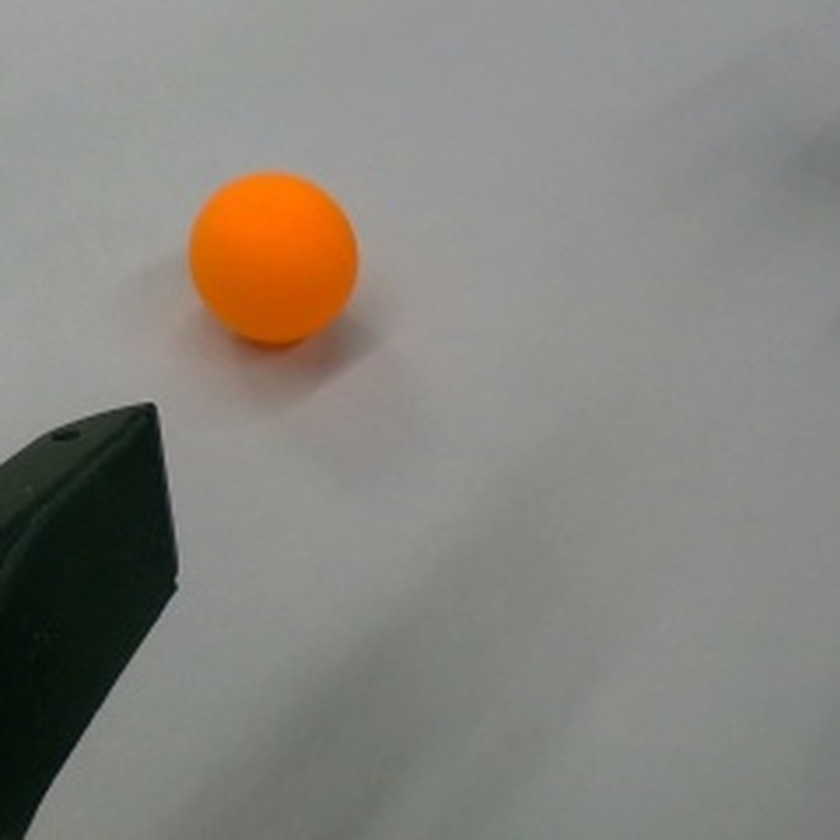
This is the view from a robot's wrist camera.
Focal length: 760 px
Q1. Estimate the small orange ball's real width, not how big it looks in the image. In inches, please.
A1. 1.5

Q2. Looking at this photo, what's the depth of the small orange ball? In inches, please.
A2. 6.8

